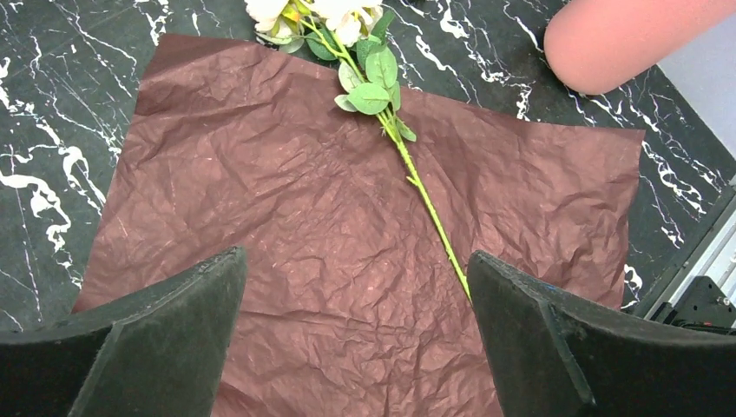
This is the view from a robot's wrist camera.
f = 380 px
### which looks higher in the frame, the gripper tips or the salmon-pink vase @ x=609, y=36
the salmon-pink vase @ x=609, y=36

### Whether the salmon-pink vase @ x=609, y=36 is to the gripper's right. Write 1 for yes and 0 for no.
1

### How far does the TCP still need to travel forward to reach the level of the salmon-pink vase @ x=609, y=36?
32.6 cm

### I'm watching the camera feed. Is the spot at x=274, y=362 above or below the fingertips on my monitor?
below

